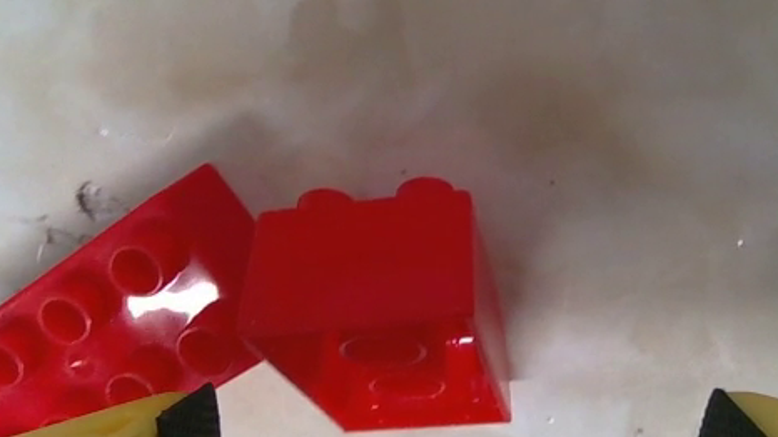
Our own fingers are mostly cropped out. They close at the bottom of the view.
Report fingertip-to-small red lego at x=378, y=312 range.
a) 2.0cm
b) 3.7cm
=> a) 2.0cm
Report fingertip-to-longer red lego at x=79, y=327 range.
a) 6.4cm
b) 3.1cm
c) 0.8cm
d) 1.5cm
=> a) 6.4cm
